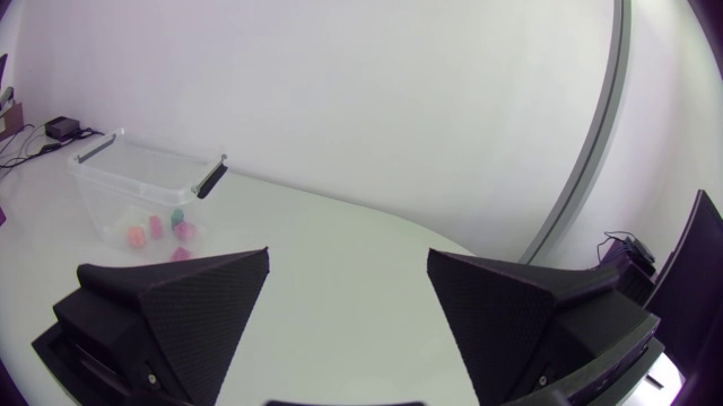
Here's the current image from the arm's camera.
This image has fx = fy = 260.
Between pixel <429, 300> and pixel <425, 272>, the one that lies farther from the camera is pixel <425, 272>.
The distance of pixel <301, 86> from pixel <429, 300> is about 57 centimeters.
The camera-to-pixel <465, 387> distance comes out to 29 centimeters.
